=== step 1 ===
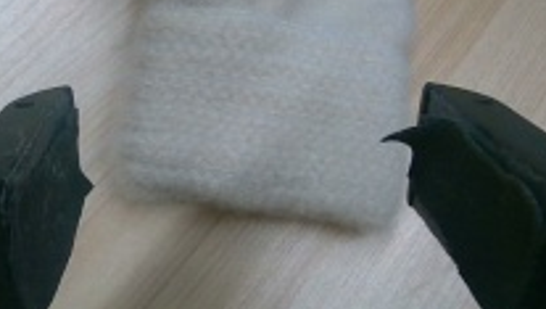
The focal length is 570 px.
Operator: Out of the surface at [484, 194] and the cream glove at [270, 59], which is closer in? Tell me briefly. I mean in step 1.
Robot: That's the surface at [484, 194].
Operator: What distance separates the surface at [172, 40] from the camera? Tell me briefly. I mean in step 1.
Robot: Roughly 16.1cm.
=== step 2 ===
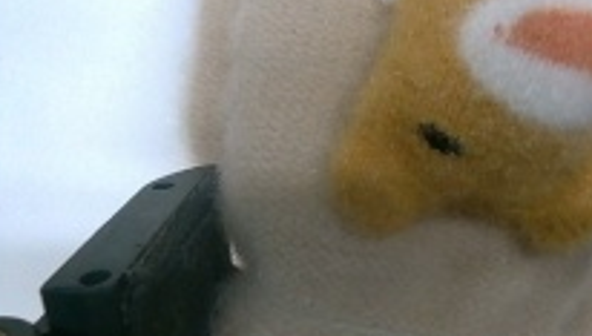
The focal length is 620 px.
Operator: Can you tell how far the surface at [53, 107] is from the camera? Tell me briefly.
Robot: The camera is 13.8cm from the surface at [53, 107].
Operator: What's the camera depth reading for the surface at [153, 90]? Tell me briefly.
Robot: The depth is 13.7cm.
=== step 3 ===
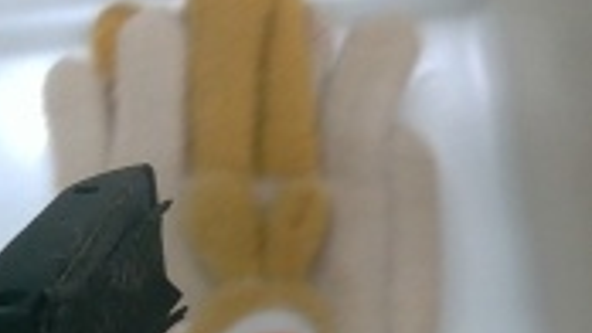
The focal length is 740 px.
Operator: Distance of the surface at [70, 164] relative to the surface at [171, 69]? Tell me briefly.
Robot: About 3.9cm.
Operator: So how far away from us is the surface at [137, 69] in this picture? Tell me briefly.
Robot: Roughly 20.9cm.
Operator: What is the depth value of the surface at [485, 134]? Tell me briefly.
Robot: 22.5cm, roughly.
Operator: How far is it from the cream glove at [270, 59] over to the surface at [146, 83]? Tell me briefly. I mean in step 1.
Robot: 3.7cm or so.
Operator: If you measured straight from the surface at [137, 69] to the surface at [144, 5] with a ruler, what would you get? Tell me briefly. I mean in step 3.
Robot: Around 3.1cm, point to point.
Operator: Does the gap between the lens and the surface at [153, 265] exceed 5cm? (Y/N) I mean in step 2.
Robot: Y
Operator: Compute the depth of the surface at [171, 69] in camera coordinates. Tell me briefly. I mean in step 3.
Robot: Roughly 20.9cm.
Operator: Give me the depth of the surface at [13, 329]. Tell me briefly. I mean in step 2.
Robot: The surface at [13, 329] sits about 7.5cm away.
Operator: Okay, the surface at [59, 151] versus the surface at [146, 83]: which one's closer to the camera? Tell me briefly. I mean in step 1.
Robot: The nearer one is the surface at [59, 151].
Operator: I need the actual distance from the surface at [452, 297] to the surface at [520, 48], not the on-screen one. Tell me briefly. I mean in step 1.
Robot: roughly 8.6cm
